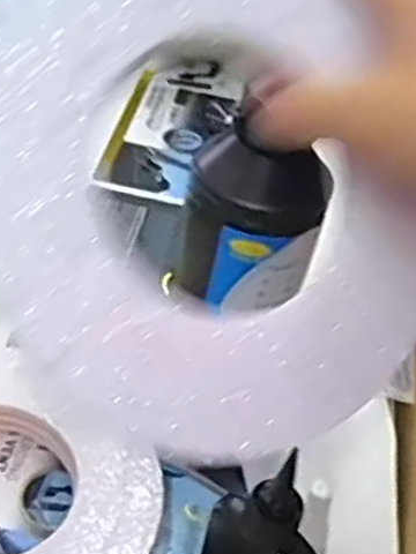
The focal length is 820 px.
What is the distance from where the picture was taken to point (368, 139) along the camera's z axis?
313mm

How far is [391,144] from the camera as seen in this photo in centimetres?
31.2

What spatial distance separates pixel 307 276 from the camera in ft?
1.643

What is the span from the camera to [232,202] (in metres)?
0.485

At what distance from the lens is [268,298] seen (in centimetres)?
50.9

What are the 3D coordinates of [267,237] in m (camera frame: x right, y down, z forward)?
(0.034, -0.024, 0.485)

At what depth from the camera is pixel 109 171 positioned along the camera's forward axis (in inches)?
30.62

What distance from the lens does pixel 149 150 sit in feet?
2.672

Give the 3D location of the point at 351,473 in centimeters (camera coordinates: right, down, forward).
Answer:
(9.0, 12.4, 54.0)

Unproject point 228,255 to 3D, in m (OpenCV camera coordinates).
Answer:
(0.012, -0.013, 0.493)

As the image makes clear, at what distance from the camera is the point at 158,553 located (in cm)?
48.5

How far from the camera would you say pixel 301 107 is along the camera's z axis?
322 mm
